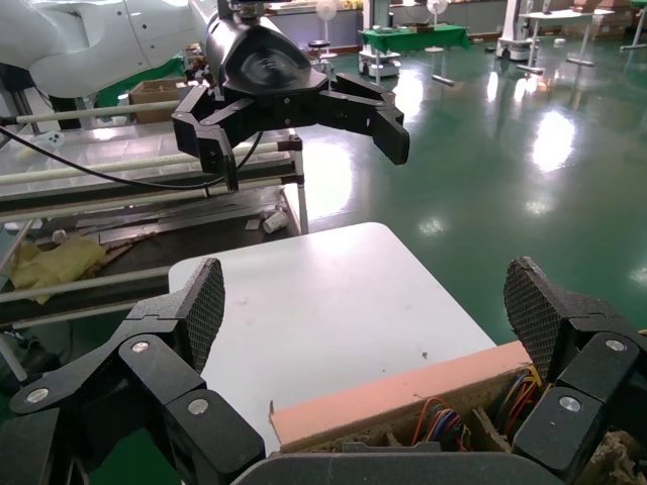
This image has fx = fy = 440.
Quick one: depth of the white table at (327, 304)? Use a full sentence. From where the picture was taken, the white table at (327, 304) is about 85cm away.
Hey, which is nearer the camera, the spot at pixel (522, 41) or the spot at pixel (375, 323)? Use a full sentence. Of the spot at pixel (522, 41) and the spot at pixel (375, 323), the lower depth value goes to the spot at pixel (375, 323).
